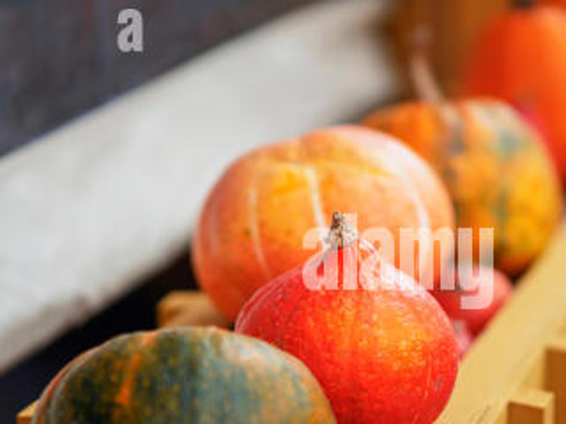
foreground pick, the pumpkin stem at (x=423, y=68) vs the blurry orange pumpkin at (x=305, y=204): The blurry orange pumpkin.
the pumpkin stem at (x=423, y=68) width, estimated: 0.02 m.
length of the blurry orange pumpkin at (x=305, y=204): 0.23 m.
